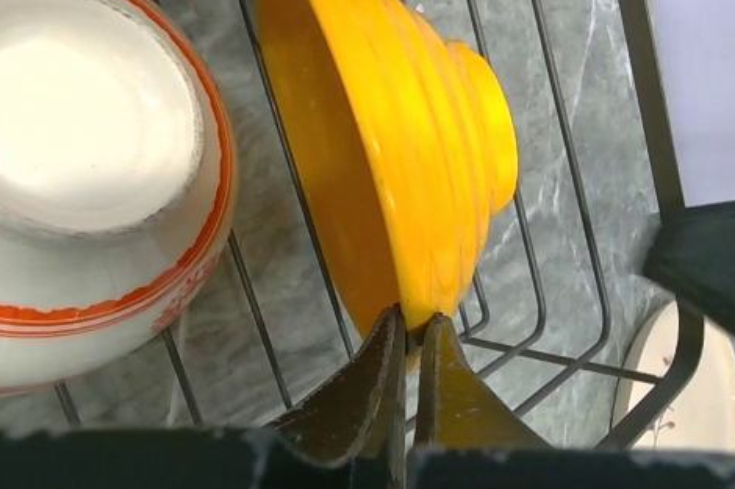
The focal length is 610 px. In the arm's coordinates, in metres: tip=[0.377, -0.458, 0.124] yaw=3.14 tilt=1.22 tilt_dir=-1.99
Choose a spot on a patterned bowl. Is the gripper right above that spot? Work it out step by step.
Patterned bowl: pixel (91, 149)
Where the gripper would land: (221, 330)
Gap right in the image: about -0.071 m
Gap up in the image: about 0.031 m
Image right, in the arm's axes = (cos(yaw), sin(yaw)) = (cos(3.14), sin(3.14)) = (-1.000, 0.002)
Image up, in the arm's axes = (-sin(yaw), cos(yaw)) = (-0.002, -1.000)
Move = gap right * image right + gap up * image up = -0.071 * (-1.000, 0.002) + 0.031 * (-0.002, -1.000) = (0.071, -0.031) m
New position = tip + move = (0.377, -0.458) + (0.071, -0.031) = (0.448, -0.489) m
Length of the move = sqrt(0.071^2 + (-0.031)^2) = 0.077 m
Lined up (within 0.02 m)? 0.077 >= 0.02, so no
